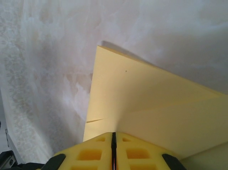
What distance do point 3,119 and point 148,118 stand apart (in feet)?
2.089

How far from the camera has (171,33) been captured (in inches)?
2.40

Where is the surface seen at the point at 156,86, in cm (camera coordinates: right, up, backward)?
(2.1, 0.0, -6.8)

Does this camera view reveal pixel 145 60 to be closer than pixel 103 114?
Yes

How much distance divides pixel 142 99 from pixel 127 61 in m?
0.022

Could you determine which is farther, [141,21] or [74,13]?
[74,13]

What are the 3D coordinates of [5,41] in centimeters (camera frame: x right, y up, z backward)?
(-22.6, 9.5, -29.0)

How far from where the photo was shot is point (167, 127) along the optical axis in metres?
0.068

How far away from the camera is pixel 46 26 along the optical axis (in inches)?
5.73

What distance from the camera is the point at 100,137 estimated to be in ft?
0.269

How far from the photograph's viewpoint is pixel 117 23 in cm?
8.1

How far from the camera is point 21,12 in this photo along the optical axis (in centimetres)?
19.3

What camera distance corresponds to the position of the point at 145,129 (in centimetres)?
7.7

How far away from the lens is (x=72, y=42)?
0.116 metres

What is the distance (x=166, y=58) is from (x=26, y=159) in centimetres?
42.5

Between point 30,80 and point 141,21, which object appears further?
point 30,80

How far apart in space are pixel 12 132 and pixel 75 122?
0.428 m

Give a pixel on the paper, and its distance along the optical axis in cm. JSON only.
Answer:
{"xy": [142, 95], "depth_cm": 7.4}
